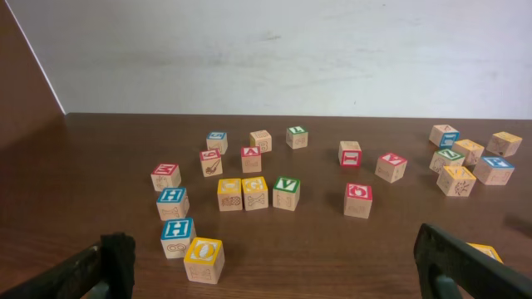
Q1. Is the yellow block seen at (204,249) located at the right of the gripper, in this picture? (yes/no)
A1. No

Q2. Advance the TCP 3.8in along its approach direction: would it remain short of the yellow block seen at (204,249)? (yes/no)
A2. Yes

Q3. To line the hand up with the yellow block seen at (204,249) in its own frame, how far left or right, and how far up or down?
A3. 2.4in to the left and 5.2in down

